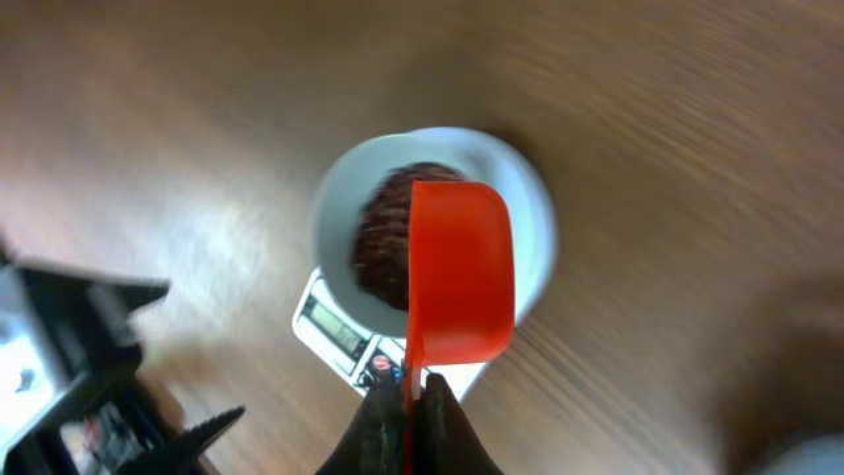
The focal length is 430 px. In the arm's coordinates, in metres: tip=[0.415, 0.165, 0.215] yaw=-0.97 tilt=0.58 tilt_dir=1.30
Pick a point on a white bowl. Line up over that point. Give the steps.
White bowl: pixel (388, 152)
Going straight down, the gripper lands at: (540, 290)
Error right in the picture ≈ -0.086 m
Error up in the picture ≈ 0.088 m
Picture right, in the arm's axes = (cos(yaw), sin(yaw)) = (cos(-0.97), sin(-0.97)) = (0.565, -0.825)
Picture up, in the arm's axes = (-sin(yaw), cos(yaw)) = (0.825, 0.565)
Move = error right × picture right + error up × picture up = -0.086 × (0.565, -0.825) + 0.088 × (0.825, 0.565) = (0.024, 0.121) m
Target = tip + move = (0.415, 0.165) + (0.024, 0.121) = (0.439, 0.286) m
Distance to move = √(0.024² + 0.121²) = 0.123 m
Already lined up (within 0.02 m)? 0.123 ≥ 0.02, so no
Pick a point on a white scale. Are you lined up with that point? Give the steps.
White scale: pixel (344, 343)
Going straight down, the gripper lands at: (540, 290)
Error right in the picture ≈ -0.154 m
Error up in the picture ≈ -0.052 m
Picture right, in the arm's axes = (cos(yaw), sin(yaw)) = (cos(-0.97), sin(-0.97)) = (0.565, -0.825)
Picture up, in the arm's axes = (-sin(yaw), cos(yaw)) = (0.825, 0.565)
Move = error right × picture right + error up × picture up = -0.154 × (0.565, -0.825) + (-0.052) × (0.825, 0.565) = (-0.130, 0.098) m
Target = tip + move = (0.415, 0.165) + (-0.130, 0.098) = (0.285, 0.263) m
Distance to move = √((-0.130)² + 0.098²) = 0.163 m
Lined up (within 0.02 m)? 0.163 ≥ 0.02, so no
